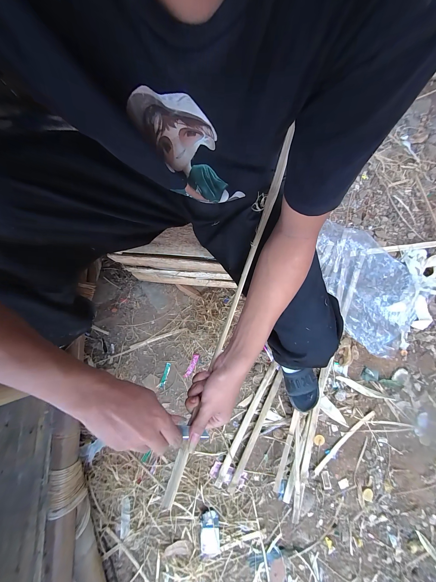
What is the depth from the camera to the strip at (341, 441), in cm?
76.5
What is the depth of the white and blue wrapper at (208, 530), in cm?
70.6
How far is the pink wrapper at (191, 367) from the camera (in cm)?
80.9
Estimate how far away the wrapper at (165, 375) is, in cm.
80.6
